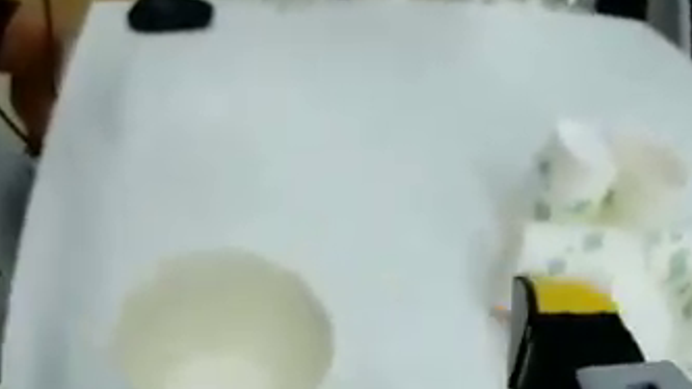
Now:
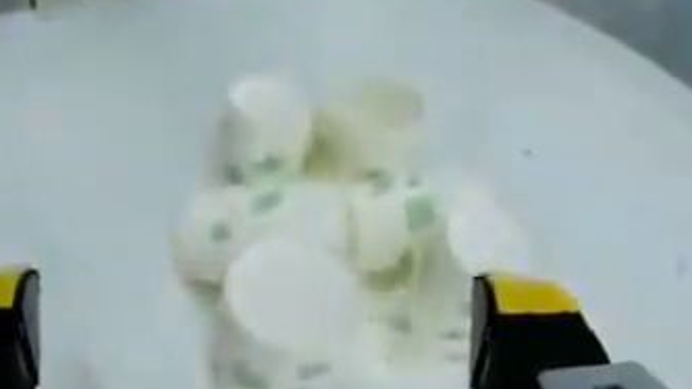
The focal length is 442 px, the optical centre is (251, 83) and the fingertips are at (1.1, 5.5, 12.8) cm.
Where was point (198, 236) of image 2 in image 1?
[539, 268]
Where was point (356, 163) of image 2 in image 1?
[638, 216]
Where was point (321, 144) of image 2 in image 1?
[610, 194]
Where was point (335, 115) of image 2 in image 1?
[629, 169]
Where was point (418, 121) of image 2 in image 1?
[683, 186]
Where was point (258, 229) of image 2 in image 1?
[593, 268]
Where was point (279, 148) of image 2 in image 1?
[592, 193]
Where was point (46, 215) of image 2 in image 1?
[323, 222]
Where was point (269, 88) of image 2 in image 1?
[583, 132]
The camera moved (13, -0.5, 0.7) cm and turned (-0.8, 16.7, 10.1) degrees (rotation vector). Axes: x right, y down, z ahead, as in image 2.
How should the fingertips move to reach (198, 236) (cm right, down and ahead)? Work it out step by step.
Same point in image 1: (539, 268)
Lens distortion: too large to triangulate
Depth ≈ 20.7 cm
Right of the camera ≈ -2.6 cm
Down from the camera ≈ 7.5 cm
From the fingertips = (right, down, depth) − fingertips = (-2.6, 7.5, 20.7) − (1.1, 5.5, 12.8) = (-3.7, 2.0, 7.9) cm
Between the fingers? no
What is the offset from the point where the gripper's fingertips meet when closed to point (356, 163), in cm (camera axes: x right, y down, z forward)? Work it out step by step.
Same point in image 1: (638, 216)
Lens distortion: too large to triangulate
Depth ≈ 24.5 cm
Right of the camera ≈ 6.0 cm
Down from the camera ≈ 4.5 cm
From the fingertips = (right, down, depth) − fingertips = (6.0, 4.5, 24.5) − (1.1, 5.5, 12.8) = (4.9, -1.0, 11.7) cm
Between the fingers? no
